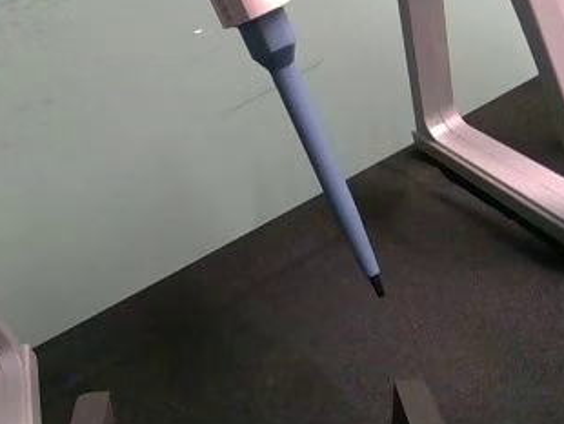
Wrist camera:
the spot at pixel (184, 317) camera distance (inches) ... 15.6
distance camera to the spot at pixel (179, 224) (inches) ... 30.1
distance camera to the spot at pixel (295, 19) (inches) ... 28.4
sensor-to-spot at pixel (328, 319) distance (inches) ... 14.0
